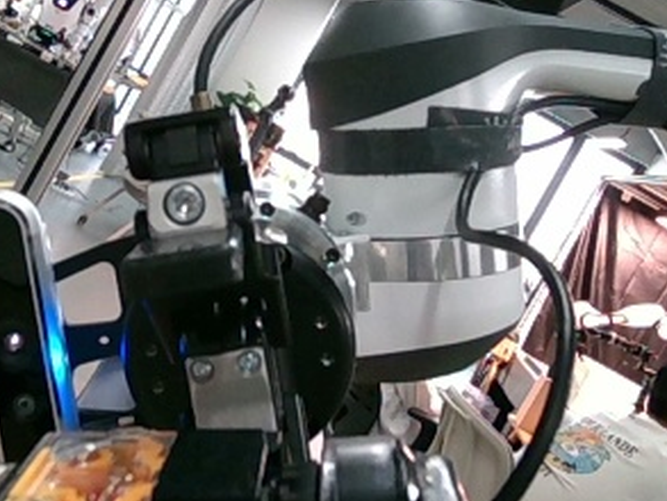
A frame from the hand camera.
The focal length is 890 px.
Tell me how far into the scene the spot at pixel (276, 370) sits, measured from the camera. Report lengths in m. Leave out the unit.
0.222
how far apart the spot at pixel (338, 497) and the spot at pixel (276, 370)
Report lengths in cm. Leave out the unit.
8.1
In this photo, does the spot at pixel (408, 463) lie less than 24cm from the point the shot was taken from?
yes
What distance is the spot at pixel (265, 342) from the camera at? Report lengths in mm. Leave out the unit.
222
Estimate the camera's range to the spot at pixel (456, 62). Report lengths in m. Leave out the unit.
0.376
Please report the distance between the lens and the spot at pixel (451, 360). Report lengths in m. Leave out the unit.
0.402
